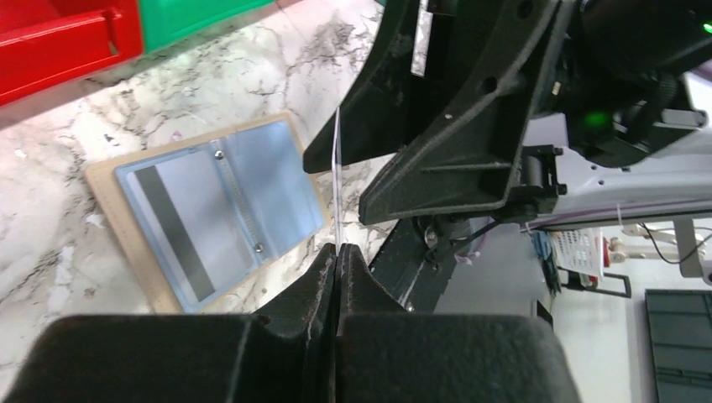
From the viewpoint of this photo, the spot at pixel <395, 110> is 22cm away.
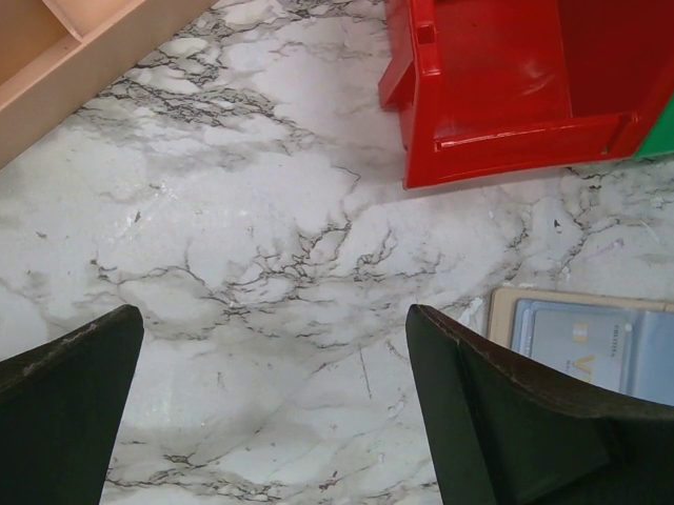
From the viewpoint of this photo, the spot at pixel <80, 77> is 22cm away.
